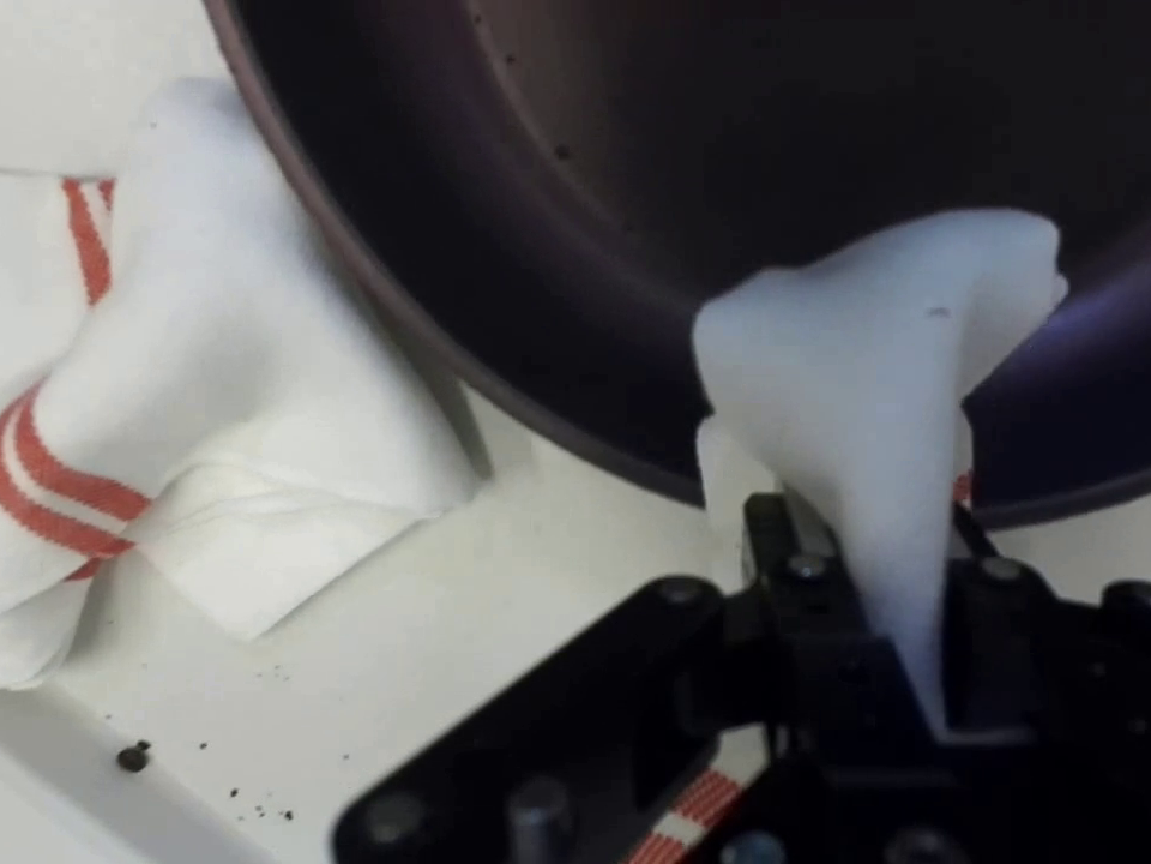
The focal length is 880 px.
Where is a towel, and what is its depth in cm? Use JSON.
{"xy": [175, 412], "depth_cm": 24.7}
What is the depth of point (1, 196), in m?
0.256
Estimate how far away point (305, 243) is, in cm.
22.9
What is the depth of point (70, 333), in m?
0.267
